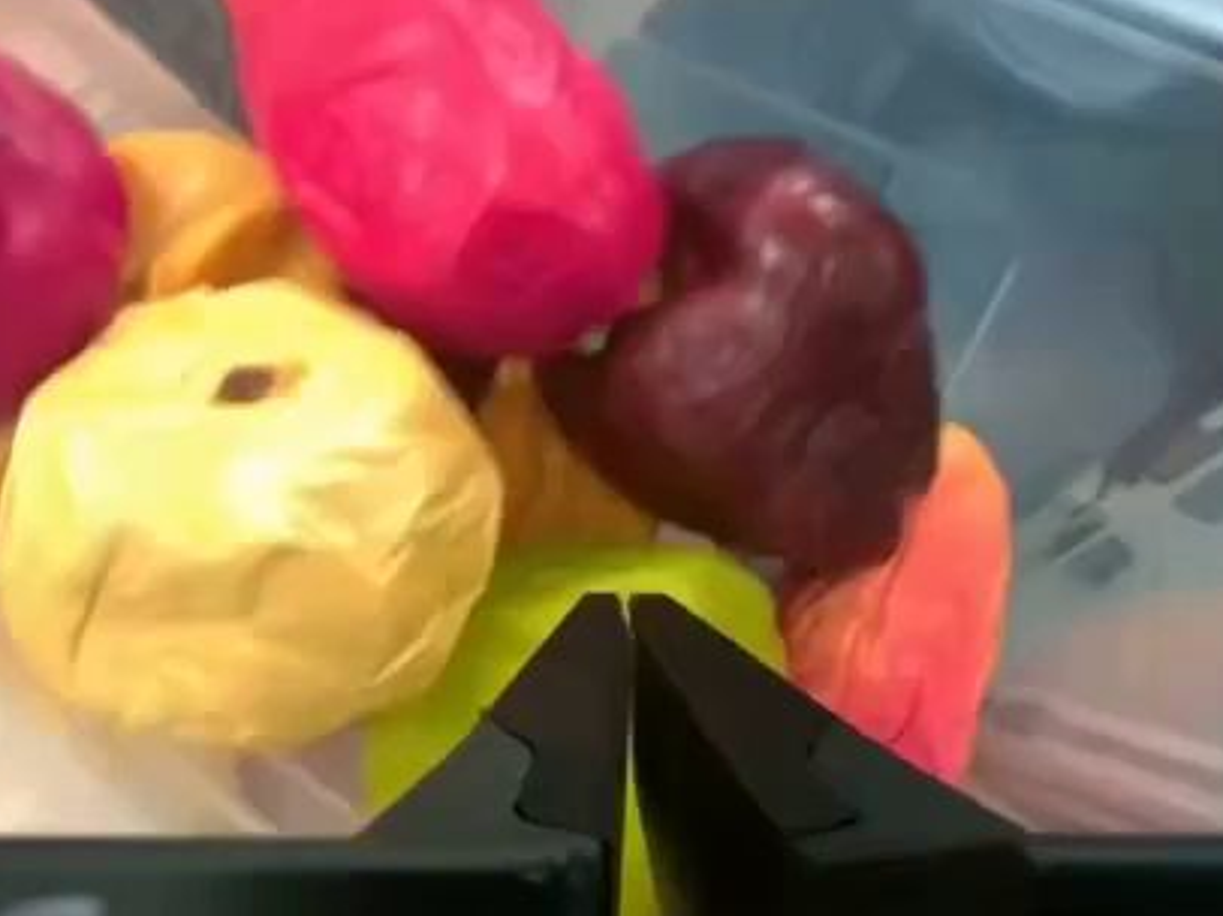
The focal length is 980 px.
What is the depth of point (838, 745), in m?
0.070
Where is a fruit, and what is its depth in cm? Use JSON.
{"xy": [251, 504], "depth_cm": 11.3}
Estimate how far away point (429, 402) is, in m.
0.124
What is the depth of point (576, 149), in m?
0.126
